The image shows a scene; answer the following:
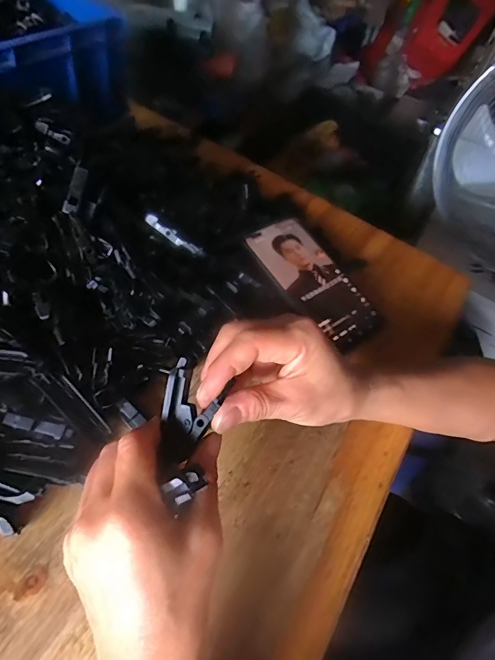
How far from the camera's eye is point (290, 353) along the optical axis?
9.40 inches

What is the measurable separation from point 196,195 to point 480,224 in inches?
32.65

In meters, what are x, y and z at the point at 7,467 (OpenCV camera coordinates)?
(-0.157, 0.090, 0.282)

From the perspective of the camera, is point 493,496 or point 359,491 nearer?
point 359,491

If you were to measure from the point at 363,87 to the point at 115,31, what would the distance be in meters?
1.97

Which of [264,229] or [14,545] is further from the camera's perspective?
[264,229]

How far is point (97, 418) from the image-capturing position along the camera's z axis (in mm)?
314

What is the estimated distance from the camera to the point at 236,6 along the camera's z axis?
107.3cm

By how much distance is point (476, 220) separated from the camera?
956 mm

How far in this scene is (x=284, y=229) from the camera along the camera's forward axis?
0.45 m

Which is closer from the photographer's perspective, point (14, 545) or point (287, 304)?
point (14, 545)

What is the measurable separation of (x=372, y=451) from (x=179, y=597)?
200 millimetres

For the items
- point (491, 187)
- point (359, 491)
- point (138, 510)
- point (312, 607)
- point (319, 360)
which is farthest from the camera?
point (491, 187)

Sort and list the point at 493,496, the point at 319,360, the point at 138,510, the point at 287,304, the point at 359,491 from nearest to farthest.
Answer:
the point at 138,510, the point at 319,360, the point at 359,491, the point at 287,304, the point at 493,496

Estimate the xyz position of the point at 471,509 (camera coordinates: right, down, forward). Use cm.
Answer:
(57.3, 45.6, 102.9)

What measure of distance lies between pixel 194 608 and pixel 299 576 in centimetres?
11.5

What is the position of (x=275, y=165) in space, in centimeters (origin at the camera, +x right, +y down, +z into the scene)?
(8.7, -50.5, 121.1)

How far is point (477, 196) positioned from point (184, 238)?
2.604 ft

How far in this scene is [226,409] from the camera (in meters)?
0.23

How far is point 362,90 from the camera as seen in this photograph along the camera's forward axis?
207.1cm

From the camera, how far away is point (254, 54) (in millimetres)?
1184

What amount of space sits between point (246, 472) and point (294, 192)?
0.37m

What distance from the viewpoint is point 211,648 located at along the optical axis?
25.7cm
